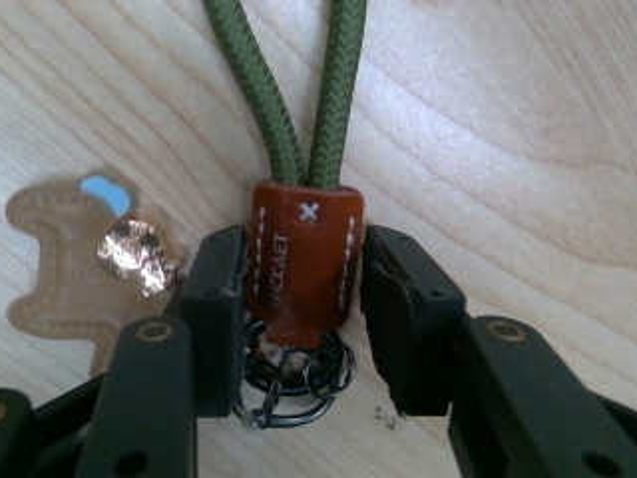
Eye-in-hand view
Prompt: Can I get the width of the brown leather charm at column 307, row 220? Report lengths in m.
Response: About 0.021 m.

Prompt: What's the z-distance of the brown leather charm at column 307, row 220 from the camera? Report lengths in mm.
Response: About 81 mm.

